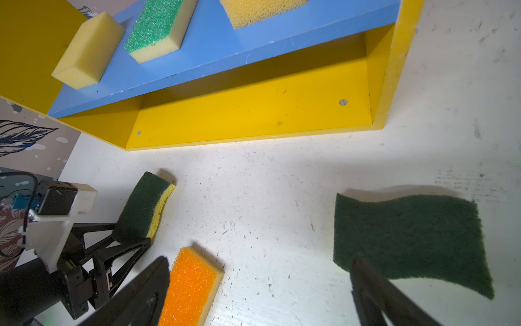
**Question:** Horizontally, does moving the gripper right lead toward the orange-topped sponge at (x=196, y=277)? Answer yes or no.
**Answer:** no

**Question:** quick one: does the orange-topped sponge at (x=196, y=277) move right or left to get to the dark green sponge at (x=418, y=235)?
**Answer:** right

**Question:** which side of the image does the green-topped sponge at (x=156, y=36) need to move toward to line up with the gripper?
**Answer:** right

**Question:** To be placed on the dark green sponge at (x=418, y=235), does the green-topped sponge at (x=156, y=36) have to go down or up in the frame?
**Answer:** down

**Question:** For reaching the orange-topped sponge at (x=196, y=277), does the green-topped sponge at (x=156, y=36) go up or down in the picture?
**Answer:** down

